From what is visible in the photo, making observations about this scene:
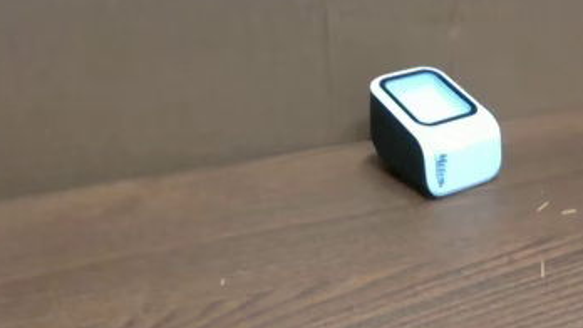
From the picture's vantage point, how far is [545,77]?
2.201ft

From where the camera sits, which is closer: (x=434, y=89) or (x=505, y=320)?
(x=505, y=320)

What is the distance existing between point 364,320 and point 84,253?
0.858 feet

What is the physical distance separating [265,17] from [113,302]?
33.4 centimetres

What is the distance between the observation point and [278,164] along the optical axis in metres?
0.61

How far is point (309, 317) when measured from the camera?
0.37 m

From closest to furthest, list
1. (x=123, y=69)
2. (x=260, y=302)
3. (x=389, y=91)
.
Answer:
(x=260, y=302), (x=389, y=91), (x=123, y=69)

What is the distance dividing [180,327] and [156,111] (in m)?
0.30

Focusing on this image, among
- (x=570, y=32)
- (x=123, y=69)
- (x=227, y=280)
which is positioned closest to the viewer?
(x=227, y=280)

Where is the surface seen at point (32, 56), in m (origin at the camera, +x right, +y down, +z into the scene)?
(-0.262, -0.108, 0.569)

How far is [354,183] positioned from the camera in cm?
55.3

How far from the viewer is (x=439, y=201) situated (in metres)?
0.50

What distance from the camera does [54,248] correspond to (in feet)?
1.62

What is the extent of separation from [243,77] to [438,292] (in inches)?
13.16

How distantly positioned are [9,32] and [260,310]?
1.277ft

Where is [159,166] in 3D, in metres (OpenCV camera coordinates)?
(-0.151, 0.004, 0.635)

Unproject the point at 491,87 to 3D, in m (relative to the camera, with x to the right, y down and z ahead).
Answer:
(0.242, -0.091, 0.664)

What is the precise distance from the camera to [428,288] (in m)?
0.39

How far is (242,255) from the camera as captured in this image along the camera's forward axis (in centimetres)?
45.1

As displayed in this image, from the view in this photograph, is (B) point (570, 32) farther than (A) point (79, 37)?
Yes

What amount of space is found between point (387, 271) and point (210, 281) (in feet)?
0.46

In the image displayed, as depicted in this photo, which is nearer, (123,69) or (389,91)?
(389,91)

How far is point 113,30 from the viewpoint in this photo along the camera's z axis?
1.878ft
